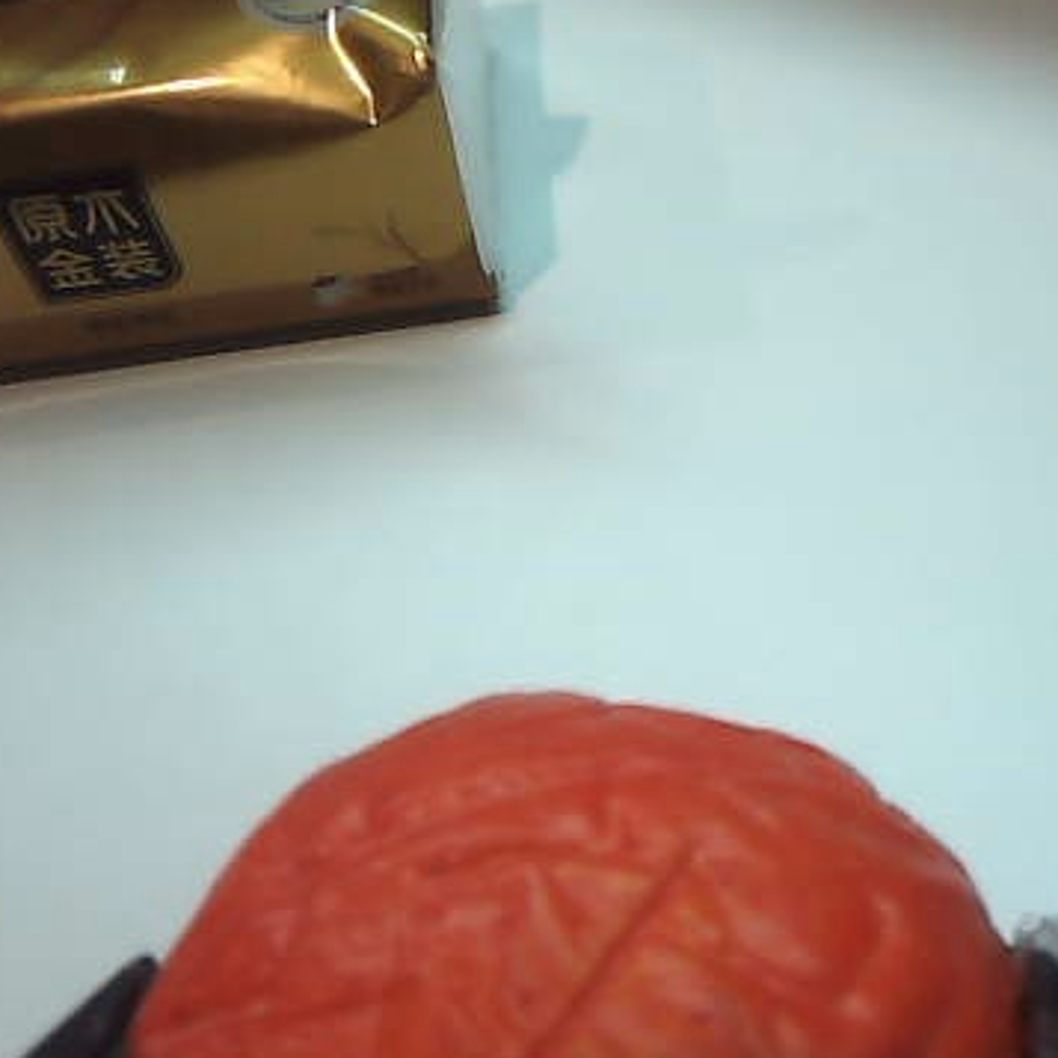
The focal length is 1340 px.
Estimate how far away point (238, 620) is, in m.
0.22
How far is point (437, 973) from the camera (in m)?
0.08
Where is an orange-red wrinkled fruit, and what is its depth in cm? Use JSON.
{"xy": [552, 932], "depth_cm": 8.3}
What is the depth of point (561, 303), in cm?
26.8
